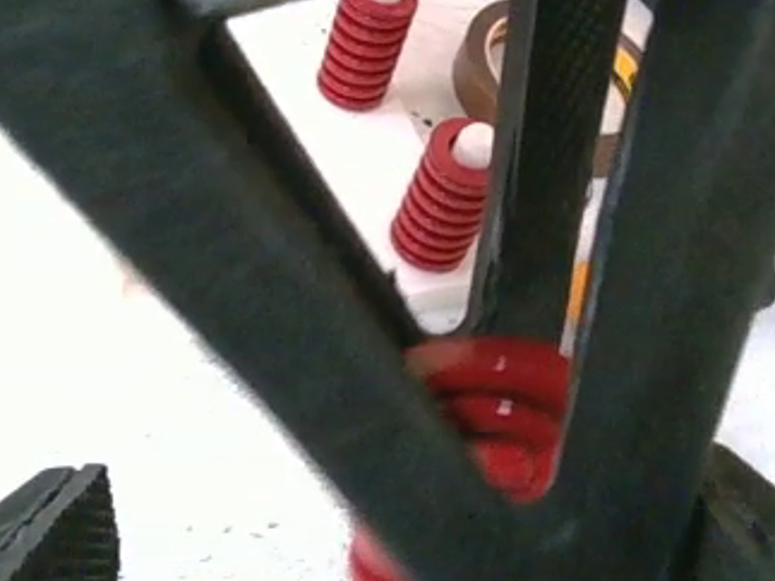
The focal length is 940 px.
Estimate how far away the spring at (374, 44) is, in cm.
36.6
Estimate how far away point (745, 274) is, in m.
0.065
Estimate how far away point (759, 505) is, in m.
0.075
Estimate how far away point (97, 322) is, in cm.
30.4
